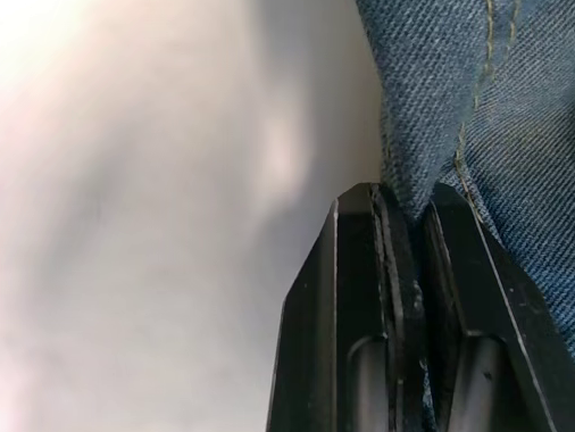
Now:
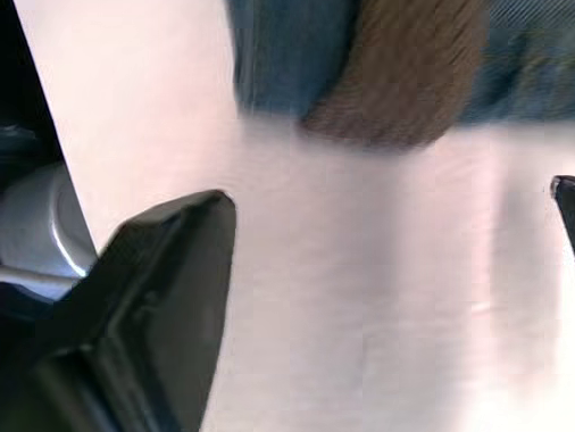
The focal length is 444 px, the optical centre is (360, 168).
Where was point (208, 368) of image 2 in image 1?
on the gripper
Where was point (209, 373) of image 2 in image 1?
on the gripper
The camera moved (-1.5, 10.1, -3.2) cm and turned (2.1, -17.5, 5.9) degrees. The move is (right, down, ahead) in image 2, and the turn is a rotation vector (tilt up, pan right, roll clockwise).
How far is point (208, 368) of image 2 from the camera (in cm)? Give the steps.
In image 1: it moves with the camera, so can't triangulate
Depth: about 7.4 cm
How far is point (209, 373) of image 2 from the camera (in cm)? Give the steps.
In image 1: it moves with the camera, so can't triangulate
Depth: about 7.5 cm
